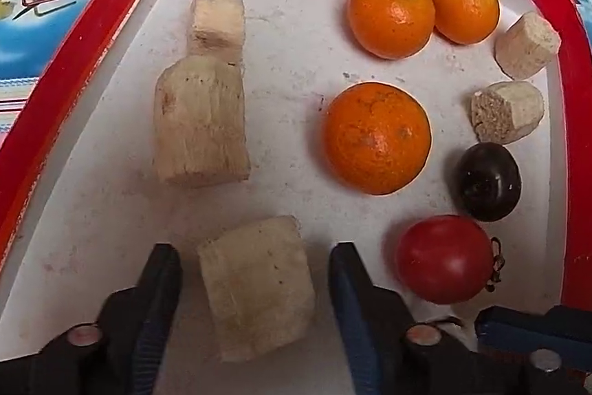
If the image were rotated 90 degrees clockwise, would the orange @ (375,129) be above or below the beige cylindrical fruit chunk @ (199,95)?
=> below
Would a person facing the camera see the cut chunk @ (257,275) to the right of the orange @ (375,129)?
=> yes
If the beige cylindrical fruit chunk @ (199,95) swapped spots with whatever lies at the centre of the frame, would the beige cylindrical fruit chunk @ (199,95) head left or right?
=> right
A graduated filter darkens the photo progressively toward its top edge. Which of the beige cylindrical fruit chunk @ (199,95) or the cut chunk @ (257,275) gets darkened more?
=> the beige cylindrical fruit chunk
